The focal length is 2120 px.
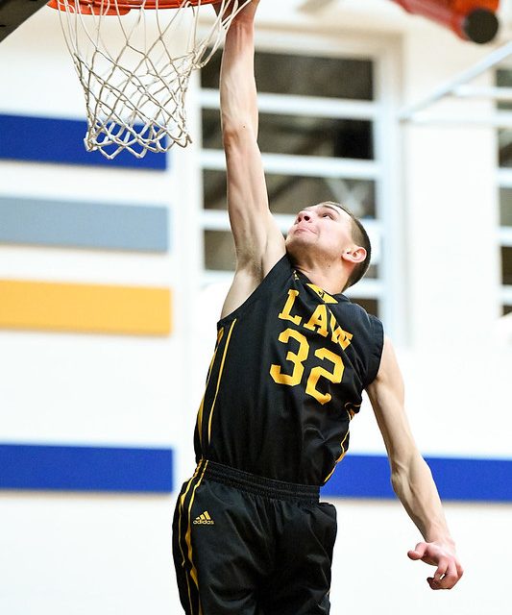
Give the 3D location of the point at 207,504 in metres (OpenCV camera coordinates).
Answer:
(-0.15, 0.58, 6.27)

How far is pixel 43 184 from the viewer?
432 inches

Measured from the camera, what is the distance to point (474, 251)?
12.6 metres

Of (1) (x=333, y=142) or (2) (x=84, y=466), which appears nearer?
(2) (x=84, y=466)

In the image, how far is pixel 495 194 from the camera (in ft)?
41.9

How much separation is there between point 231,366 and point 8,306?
4.45 m

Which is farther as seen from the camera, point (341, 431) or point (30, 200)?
point (30, 200)

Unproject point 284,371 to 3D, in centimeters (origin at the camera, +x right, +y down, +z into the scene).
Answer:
(9, 19, 636)

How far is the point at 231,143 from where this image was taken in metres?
6.77

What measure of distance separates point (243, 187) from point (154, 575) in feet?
14.5

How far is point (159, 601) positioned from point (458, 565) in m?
4.59

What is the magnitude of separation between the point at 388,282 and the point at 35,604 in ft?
10.8

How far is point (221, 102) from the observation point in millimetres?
6881

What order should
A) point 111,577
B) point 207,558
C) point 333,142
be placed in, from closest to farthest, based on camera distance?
point 207,558
point 111,577
point 333,142

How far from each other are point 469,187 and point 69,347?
3.03 metres

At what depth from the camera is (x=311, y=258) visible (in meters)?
6.83

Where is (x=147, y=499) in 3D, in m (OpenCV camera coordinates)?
(-0.56, 0.98, 10.84)

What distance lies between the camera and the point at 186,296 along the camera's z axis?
11.2 meters

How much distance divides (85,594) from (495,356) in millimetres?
2969

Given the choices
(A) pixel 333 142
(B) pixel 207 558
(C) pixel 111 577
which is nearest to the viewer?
(B) pixel 207 558

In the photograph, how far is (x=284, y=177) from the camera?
1277 cm

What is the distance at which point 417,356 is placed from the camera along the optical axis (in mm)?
11911

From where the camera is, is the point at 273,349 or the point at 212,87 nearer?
the point at 273,349
